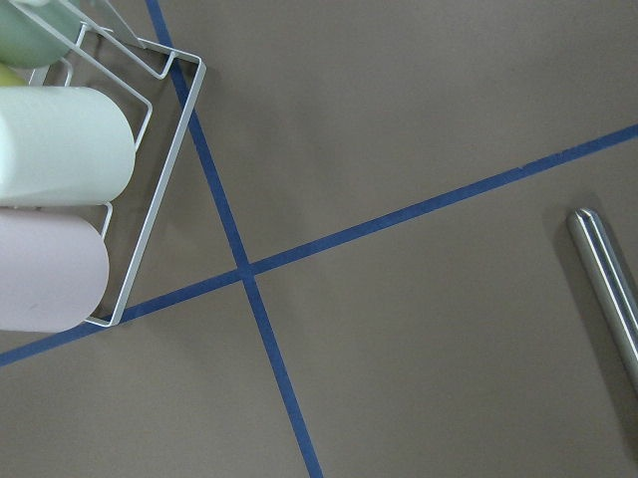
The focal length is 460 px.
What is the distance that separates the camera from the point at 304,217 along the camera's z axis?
0.370 metres

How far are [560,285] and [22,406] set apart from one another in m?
0.435

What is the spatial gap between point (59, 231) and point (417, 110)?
27.1cm

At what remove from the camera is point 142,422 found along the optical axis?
14.28 inches

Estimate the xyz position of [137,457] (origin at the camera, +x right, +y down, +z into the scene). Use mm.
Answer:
(-142, 169, 361)

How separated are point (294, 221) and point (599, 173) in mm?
244

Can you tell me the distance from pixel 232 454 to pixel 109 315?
0.147m

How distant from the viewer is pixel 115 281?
0.370 metres

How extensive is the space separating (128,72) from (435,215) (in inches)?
10.91

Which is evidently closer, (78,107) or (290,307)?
(78,107)

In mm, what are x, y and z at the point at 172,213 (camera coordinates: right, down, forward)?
(-118, -23, 373)

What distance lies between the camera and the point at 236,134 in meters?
0.376

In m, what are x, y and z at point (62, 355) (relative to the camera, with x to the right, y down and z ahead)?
(-0.205, 0.090, 0.368)

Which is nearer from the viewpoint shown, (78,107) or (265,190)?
(78,107)

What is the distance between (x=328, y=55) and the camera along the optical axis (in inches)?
14.91

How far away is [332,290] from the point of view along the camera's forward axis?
1.199 ft

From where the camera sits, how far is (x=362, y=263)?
14.42 inches

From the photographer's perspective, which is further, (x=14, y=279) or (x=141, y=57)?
(x=141, y=57)

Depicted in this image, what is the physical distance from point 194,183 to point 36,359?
189mm

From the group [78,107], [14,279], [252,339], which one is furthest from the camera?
[252,339]

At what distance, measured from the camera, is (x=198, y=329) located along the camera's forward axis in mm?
367

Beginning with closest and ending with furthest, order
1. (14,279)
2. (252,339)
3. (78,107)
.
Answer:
1. (14,279)
2. (78,107)
3. (252,339)

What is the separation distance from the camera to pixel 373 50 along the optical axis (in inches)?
14.88
